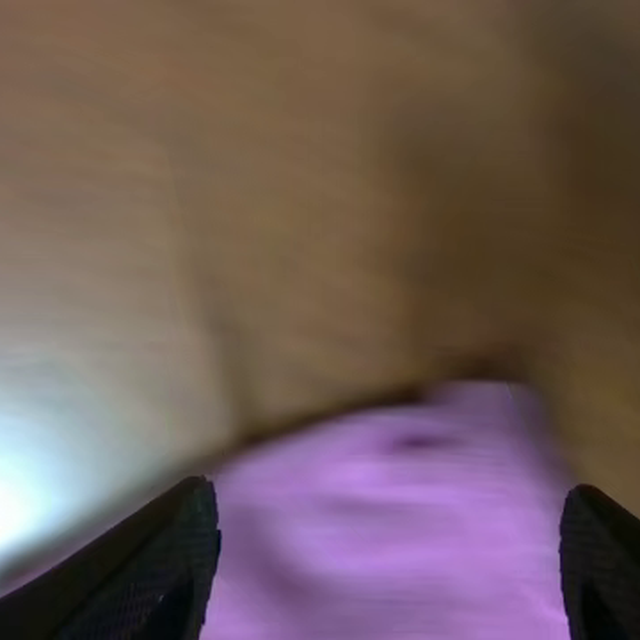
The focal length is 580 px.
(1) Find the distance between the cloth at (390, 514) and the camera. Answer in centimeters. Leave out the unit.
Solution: 21.5
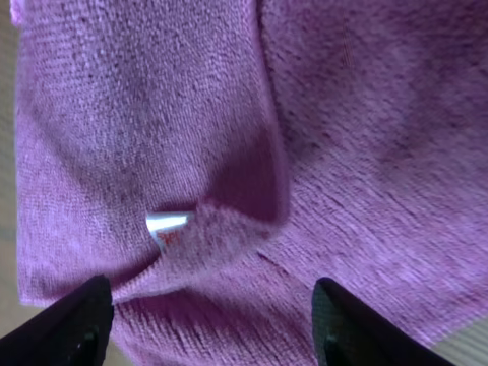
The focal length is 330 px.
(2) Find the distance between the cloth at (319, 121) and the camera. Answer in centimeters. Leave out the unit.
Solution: 11.8
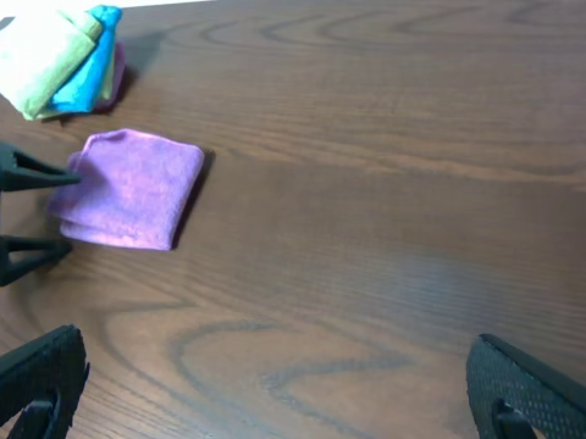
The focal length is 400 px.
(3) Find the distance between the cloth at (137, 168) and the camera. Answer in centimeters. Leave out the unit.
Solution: 43.8
